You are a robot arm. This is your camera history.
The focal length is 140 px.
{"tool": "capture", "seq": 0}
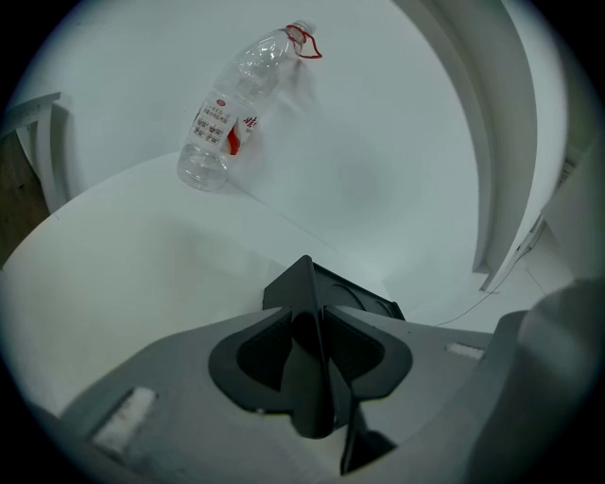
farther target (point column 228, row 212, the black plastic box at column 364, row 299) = point column 228, row 212
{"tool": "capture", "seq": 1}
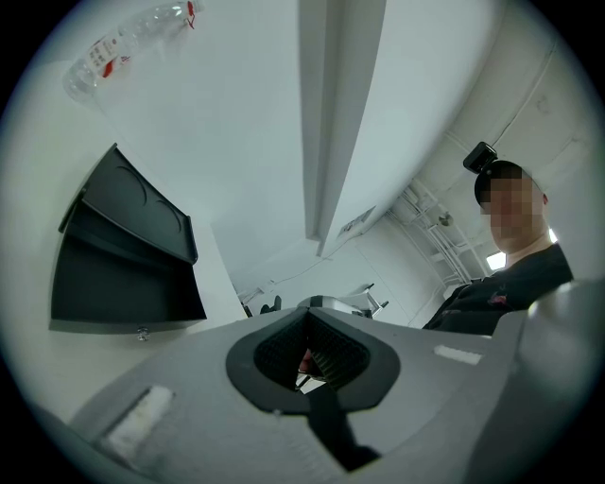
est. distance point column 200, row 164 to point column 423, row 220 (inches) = 110.0
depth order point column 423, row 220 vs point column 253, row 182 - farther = point column 423, row 220
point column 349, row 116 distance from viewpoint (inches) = 16.5
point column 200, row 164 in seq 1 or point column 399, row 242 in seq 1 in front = point column 200, row 164 in seq 1
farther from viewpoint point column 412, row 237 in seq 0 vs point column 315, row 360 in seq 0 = point column 412, row 237 in seq 0
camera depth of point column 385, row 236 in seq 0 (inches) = 15.9
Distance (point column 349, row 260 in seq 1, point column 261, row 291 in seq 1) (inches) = 51.6
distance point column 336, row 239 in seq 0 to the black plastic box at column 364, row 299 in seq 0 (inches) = 9.7
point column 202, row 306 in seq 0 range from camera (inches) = 4.7
